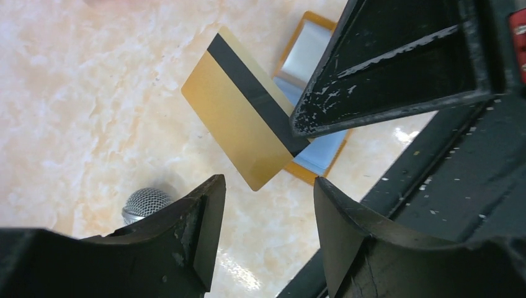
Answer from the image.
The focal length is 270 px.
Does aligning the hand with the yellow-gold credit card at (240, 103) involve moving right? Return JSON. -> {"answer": false}
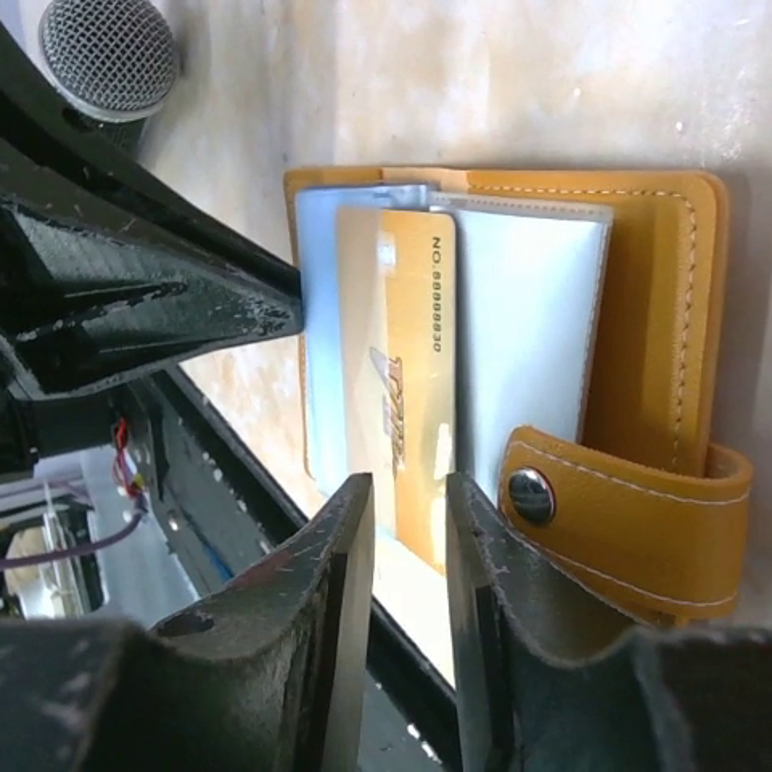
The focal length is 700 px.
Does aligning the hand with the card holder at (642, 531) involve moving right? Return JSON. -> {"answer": true}
